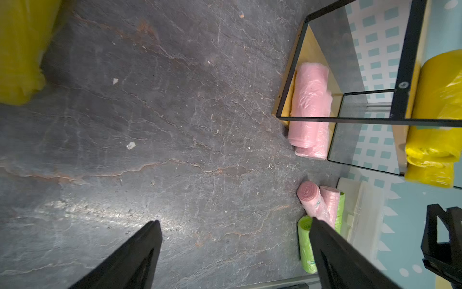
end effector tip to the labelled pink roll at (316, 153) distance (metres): 0.285
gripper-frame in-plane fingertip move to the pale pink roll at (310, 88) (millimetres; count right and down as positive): 141, -34
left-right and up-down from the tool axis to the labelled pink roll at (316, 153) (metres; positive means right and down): 0.168, 0.080
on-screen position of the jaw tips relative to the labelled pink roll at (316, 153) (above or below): below
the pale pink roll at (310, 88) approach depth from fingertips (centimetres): 23.9
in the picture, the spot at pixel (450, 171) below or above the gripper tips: above
